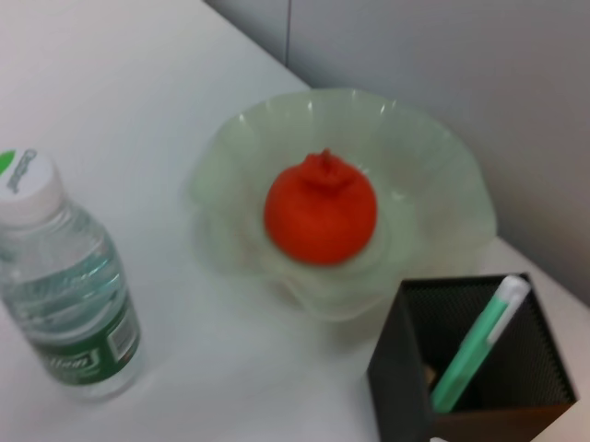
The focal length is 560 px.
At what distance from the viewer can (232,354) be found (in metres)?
0.377

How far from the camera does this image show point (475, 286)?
0.987ft

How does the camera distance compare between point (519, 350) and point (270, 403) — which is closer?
point (519, 350)

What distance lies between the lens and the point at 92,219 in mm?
279

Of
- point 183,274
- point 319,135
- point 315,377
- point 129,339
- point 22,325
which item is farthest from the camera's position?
point 319,135

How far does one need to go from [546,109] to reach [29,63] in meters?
0.471

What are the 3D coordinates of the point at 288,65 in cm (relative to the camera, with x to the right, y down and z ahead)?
(-1.4, -16.9, 60.5)

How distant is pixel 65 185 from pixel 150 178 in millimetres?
67

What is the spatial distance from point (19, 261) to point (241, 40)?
410 millimetres

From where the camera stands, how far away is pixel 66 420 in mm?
343

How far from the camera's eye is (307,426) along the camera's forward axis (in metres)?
0.350

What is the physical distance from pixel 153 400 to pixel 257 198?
0.170 meters

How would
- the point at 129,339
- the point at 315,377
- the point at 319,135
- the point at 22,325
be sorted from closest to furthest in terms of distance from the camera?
the point at 22,325 < the point at 129,339 < the point at 315,377 < the point at 319,135

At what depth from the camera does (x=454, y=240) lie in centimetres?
40.7

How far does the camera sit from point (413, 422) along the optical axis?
28.1 cm

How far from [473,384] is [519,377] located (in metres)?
0.062

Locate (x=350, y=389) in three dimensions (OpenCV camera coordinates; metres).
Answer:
(0.033, 0.110, 0.367)

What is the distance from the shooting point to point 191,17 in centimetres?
61.6

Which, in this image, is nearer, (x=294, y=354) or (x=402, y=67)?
(x=294, y=354)

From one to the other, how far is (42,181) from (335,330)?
0.746 feet

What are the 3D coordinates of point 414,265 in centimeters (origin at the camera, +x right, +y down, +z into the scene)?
(8.5, 3.3, 42.1)

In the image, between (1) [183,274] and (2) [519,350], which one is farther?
(1) [183,274]

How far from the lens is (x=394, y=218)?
0.452 meters
